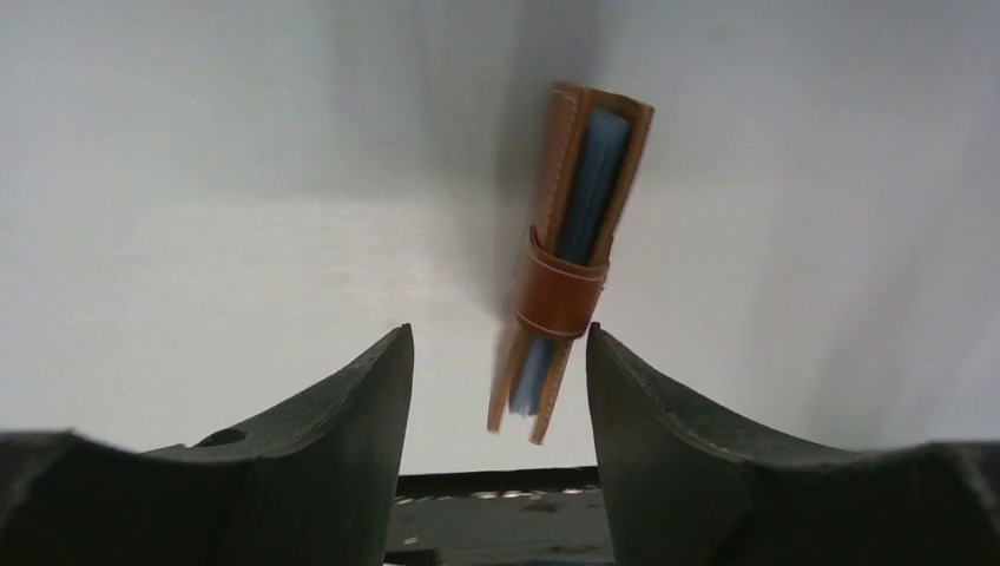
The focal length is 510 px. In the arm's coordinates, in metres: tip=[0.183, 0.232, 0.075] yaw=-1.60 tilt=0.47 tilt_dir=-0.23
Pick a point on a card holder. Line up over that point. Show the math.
Card holder: at (598, 120)
Spot straight below the gripper: (483, 255)
Gap right in the image ≈ 0.030 m
Gap up in the image ≈ 0.060 m
Image right, in the arm's axes = (cos(yaw), sin(yaw)) = (cos(-1.60), sin(-1.60)) = (-0.029, -1.000)
Image up, in the arm's axes = (-sin(yaw), cos(yaw)) = (1.000, -0.029)
Move = gap right × image right + gap up × image up = 0.030 × (-0.029, -1.000) + 0.060 × (1.000, -0.029) = (0.059, -0.032) m
New position = tip + move = (0.183, 0.232) + (0.059, -0.032) = (0.242, 0.200) m
Length of the move = √(0.059² + (-0.032)²) = 0.067 m
Lined up already (within 0.02 m)? 0.067 ≥ 0.02, so no
